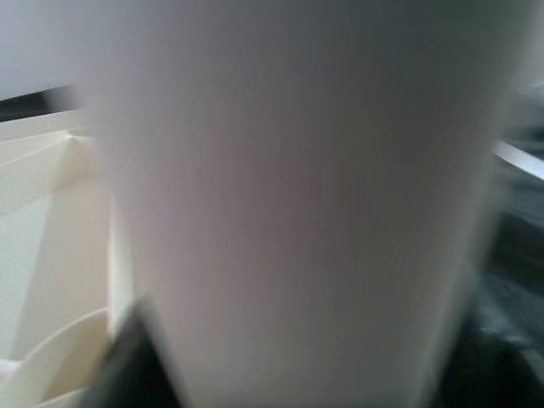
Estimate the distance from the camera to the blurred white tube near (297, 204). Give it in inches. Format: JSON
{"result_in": 2.3}
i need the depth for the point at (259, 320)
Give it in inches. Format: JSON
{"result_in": 2.6}
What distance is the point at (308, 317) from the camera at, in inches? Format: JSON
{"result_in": 2.6}
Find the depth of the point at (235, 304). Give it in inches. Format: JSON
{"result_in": 2.6}
